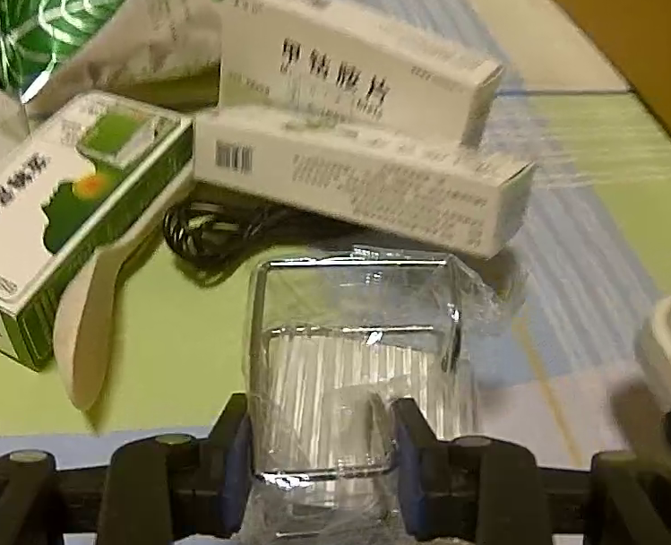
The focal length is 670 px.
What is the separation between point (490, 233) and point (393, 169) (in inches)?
1.49

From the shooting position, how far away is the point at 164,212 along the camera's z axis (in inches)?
9.81

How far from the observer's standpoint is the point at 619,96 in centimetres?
36.8

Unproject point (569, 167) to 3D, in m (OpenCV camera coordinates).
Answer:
(0.116, -0.052, 0.315)

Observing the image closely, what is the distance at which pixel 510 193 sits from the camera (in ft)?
0.68

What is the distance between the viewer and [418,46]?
0.790 feet

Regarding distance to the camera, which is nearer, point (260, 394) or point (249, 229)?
point (260, 394)

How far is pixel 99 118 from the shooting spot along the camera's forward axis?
25.3 centimetres

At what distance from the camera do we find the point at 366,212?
0.23 meters

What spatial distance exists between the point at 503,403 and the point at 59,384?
15.0cm

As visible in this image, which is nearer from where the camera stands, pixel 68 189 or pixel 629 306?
pixel 68 189

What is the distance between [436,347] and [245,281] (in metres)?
0.10

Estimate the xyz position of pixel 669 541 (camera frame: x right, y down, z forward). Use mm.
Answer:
(40, 33, 69)

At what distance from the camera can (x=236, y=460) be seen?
116 mm

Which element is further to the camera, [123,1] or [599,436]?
[123,1]

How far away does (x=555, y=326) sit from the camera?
0.25m

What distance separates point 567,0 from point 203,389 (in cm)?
36.5

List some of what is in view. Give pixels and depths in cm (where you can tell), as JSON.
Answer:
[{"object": "green medicine box", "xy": [53, 209], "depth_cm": 21.7}, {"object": "black cable", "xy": [223, 231]}, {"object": "clear plastic packet", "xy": [358, 359]}, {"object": "beige scoop", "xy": [94, 315], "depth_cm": 20.1}, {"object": "foil bag", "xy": [90, 30], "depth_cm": 26.1}]
